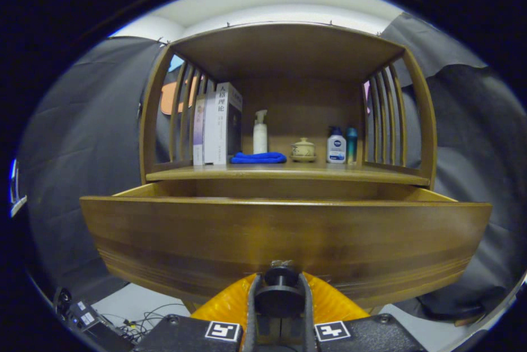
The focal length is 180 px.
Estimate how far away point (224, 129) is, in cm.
41.8
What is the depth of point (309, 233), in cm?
14.2
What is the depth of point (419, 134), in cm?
72.6
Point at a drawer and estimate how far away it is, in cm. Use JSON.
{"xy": [188, 233], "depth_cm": 14.1}
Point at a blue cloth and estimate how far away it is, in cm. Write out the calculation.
Location: (266, 157)
Edges: (232, 157), (286, 157)
Apparent size = 286 - 232 = 54 px
Actual size ≈ 14.3 cm
Distance from the camera = focal length * actual size / apparent size = 180 * 14.3 / 54 = 47.7 cm
